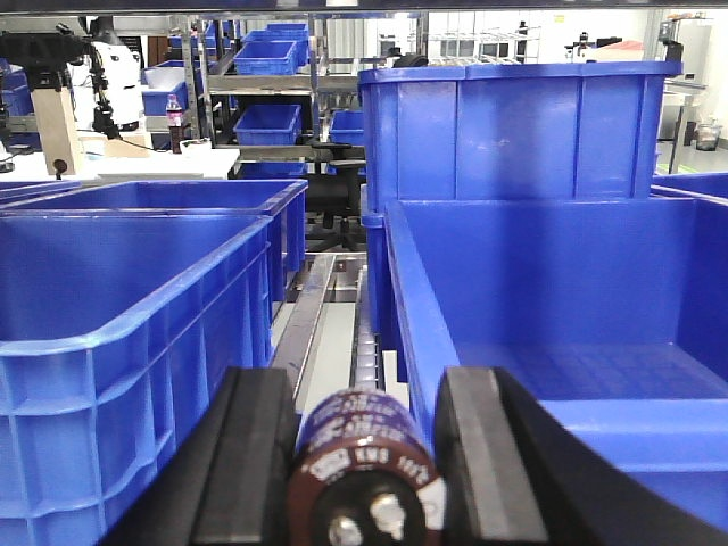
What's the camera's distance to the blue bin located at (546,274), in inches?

24.7 in.

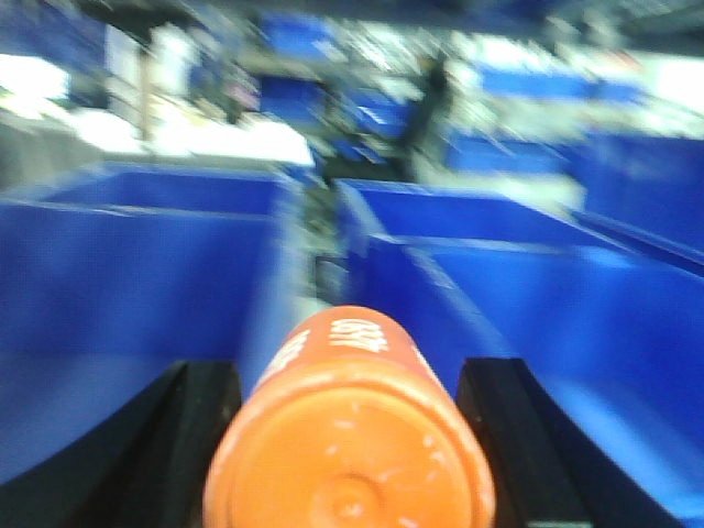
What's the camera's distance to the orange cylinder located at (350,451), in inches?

3.6 in.

